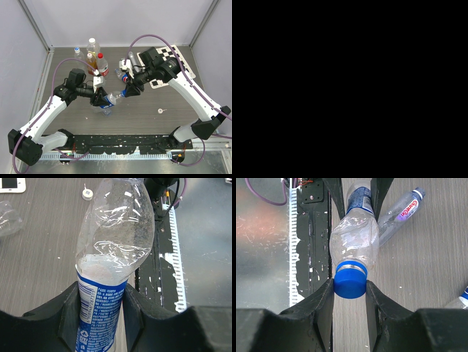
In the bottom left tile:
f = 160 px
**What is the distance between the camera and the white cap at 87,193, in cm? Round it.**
Around 44 cm.

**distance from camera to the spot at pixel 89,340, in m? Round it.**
It's roughly 0.13 m from the lens.

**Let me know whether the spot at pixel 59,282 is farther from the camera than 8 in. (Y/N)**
Y

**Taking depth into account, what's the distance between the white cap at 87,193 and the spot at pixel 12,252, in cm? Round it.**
Approximately 25 cm.

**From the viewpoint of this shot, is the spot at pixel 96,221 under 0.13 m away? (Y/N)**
Y

